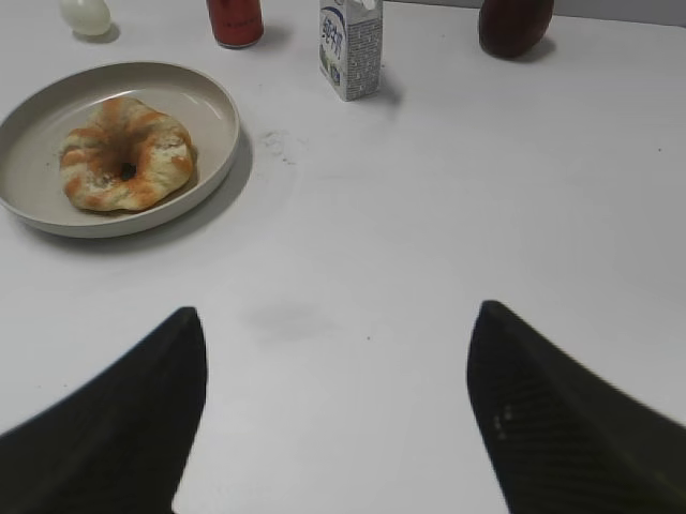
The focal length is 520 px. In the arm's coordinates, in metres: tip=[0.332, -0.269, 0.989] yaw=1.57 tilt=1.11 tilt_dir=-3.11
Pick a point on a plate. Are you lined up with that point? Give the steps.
Plate: at (220, 107)
Going straight down, the gripper lands: below the image
Offset right in the image ≈ -0.115 m
Offset up in the image ≈ 0.344 m
Image right, in the arm's axes = (cos(yaw), sin(yaw)) = (cos(1.57), sin(1.57)) = (0.001, 1.000)
Image up, in the arm's axes = (-sin(yaw), cos(yaw)) = (-1.000, 0.001)
Move = offset right × image right + offset up × image up = -0.115 × (0.001, 1.000) + 0.344 × (-1.000, 0.001) = (-0.344, -0.115) m
New position = tip + move = (0.332, -0.269) + (-0.344, -0.115) = (-0.012, -0.384) m
Length of the move = √((-0.344)² + (-0.115)²) = 0.363 m
Lined up (within 0.02 m)? 0.363 ≥ 0.02, so no
